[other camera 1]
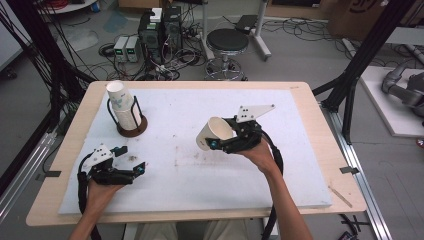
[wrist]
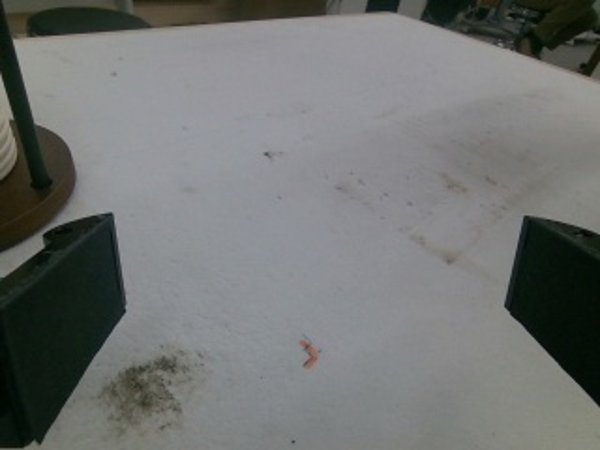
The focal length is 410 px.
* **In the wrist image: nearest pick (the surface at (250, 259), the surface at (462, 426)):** the surface at (462, 426)
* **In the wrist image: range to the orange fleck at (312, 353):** 6 inches
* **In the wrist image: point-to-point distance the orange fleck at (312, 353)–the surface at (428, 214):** 5 inches
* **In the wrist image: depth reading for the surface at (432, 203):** 9 inches
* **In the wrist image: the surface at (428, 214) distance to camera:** 9 inches
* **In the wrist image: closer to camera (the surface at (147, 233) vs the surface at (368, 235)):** the surface at (147, 233)
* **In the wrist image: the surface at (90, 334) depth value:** 3 inches
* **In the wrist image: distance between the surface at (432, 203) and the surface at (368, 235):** 2 inches
